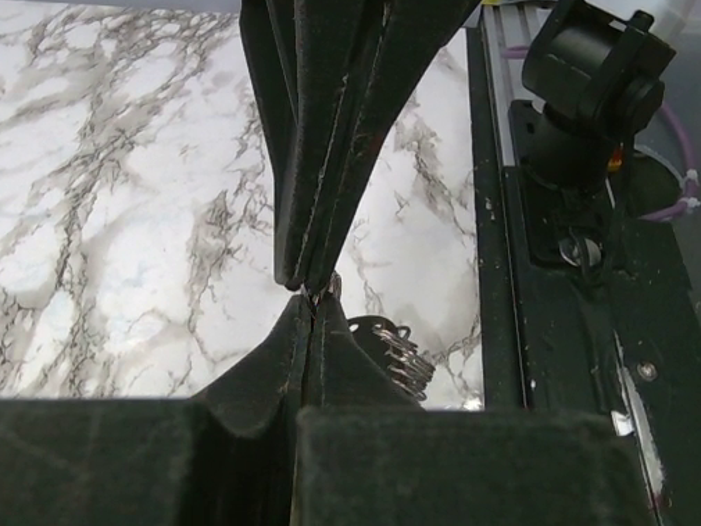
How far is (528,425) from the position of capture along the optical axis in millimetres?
34

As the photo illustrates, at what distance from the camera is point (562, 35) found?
35.9 centimetres

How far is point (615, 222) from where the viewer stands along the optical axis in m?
0.428

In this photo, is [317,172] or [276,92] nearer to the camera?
[317,172]

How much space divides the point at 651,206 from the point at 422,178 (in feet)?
0.620

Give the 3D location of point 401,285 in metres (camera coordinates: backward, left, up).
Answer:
(-0.395, -0.037, -0.016)

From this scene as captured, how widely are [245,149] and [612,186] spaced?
32.0 centimetres

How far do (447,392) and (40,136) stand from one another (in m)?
0.423

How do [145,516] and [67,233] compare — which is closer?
[145,516]

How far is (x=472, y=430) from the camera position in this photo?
1.32 inches

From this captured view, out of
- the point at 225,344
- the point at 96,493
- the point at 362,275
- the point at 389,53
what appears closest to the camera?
the point at 96,493

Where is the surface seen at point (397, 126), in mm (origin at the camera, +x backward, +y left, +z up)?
(-507, -44, 128)

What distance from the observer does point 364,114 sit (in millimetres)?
108

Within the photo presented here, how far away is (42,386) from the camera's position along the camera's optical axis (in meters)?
0.339

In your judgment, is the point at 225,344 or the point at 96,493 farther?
the point at 225,344

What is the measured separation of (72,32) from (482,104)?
465mm

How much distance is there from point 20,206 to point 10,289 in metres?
0.086

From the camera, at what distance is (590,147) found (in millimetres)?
409

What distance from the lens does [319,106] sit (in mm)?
106

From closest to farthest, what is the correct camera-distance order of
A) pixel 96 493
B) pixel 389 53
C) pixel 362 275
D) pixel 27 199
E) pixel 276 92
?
pixel 96 493 < pixel 389 53 < pixel 276 92 < pixel 362 275 < pixel 27 199

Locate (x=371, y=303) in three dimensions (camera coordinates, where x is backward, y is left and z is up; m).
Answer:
(-0.385, -0.014, -0.028)

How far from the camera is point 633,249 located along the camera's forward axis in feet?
1.368

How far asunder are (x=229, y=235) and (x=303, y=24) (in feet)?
1.098
